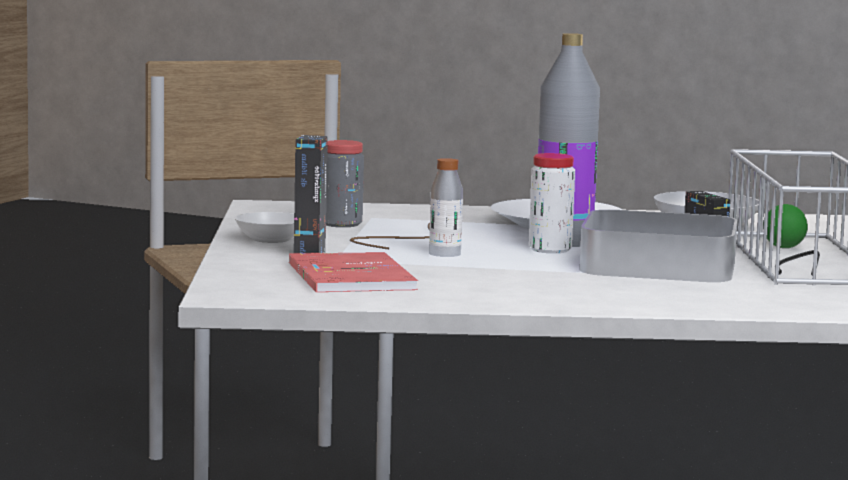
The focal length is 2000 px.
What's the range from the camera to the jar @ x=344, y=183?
~3.06 m
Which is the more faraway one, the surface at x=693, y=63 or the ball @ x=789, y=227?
the surface at x=693, y=63
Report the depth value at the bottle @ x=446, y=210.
~2.85 m
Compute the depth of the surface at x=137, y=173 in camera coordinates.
~7.39 m
